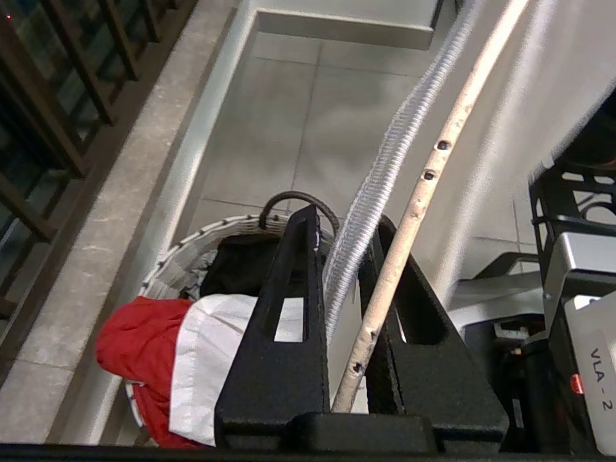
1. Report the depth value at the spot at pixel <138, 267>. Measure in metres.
About 0.755 metres.
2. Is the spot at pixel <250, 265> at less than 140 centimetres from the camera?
yes
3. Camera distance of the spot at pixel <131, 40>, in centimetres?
Maybe 89.6 centimetres.
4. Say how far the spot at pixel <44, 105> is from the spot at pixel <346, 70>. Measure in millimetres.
Around 1050 millimetres.
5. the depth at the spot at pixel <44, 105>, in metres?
Maybe 0.605 metres.
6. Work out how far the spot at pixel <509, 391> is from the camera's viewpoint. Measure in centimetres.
Estimated at 63.7 centimetres.
